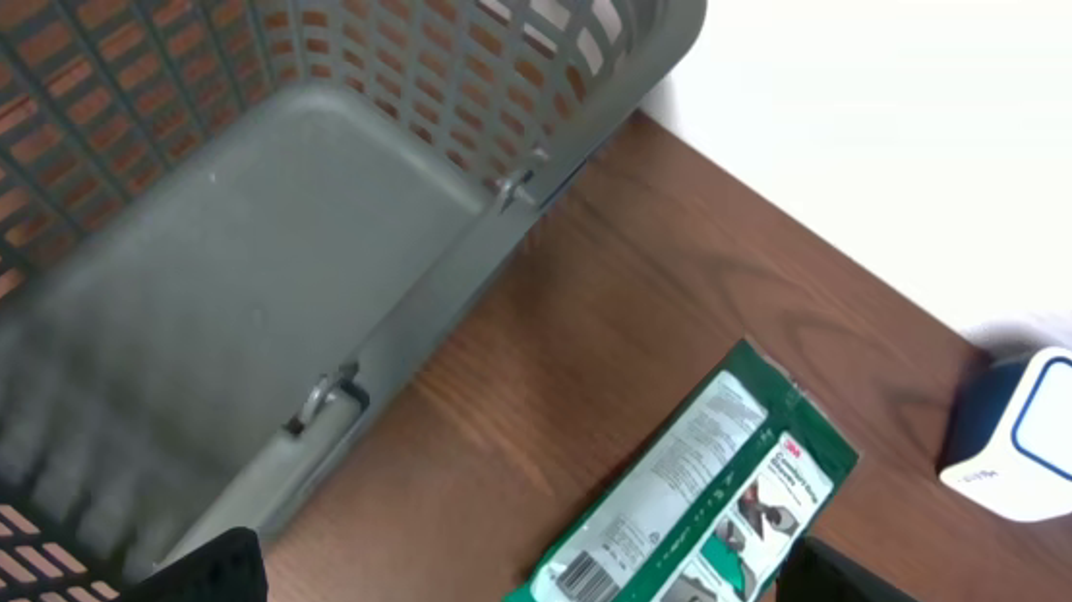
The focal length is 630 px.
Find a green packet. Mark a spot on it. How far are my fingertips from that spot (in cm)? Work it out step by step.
Where the fingertips would meet: pixel (522, 571), depth ≈ 9.5 cm
Green packet: pixel (637, 597), depth ≈ 42.5 cm
Ahead = object depth - fingertip depth = 42.5 - 9.5 = 33.0 cm
Right of the fingertips ≈ 7.5 cm
Down from the fingertips ≈ 13.5 cm
Straight-line distance = √(ahead² + right² + down²) = √(33.0² + 7.5² + 13.5²) = 36.4 cm
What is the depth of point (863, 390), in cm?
54.8
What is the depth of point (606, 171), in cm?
57.3
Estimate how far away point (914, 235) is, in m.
0.537
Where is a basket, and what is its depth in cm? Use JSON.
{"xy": [235, 184], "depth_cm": 48.7}
